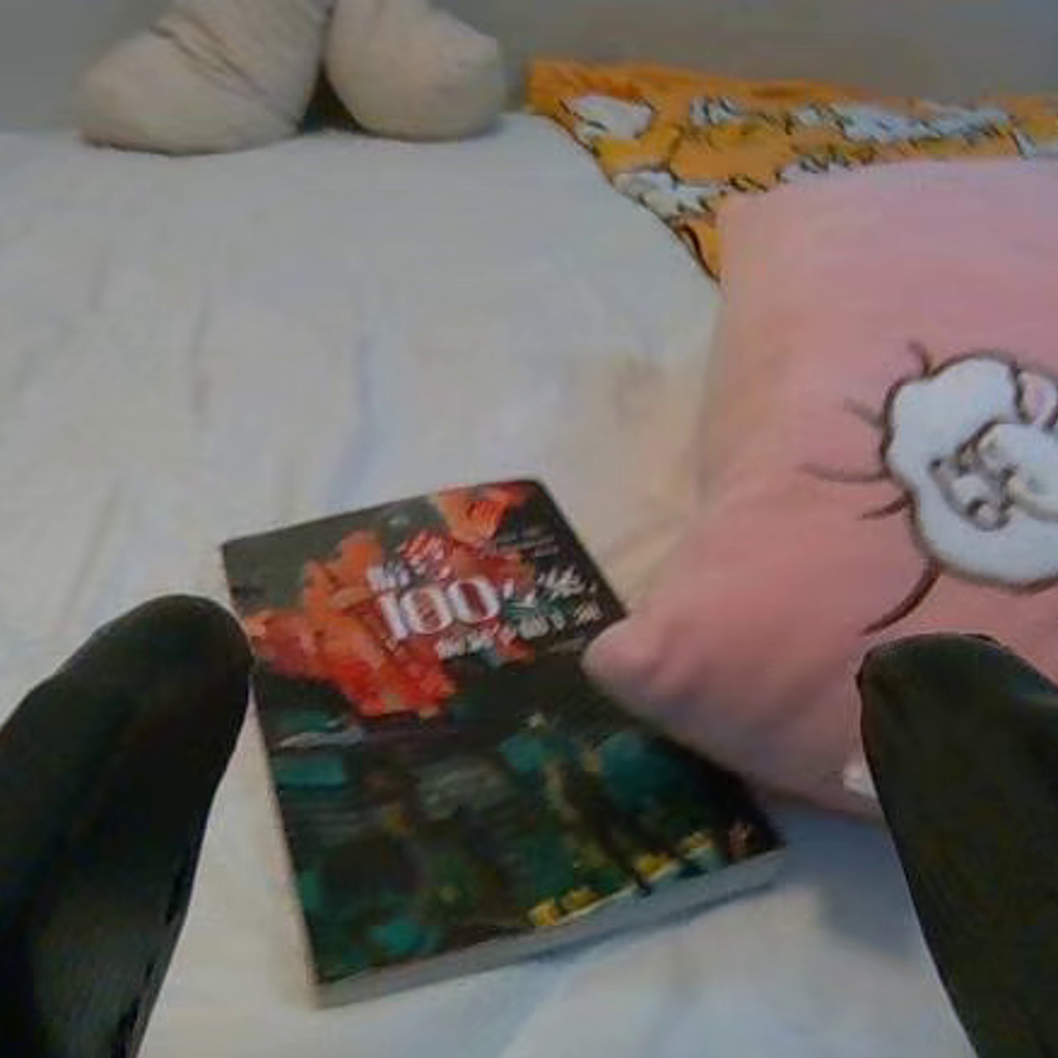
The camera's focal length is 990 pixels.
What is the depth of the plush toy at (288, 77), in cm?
103.5
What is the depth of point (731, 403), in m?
0.344
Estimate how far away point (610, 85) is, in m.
1.174
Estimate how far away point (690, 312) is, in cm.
66.2
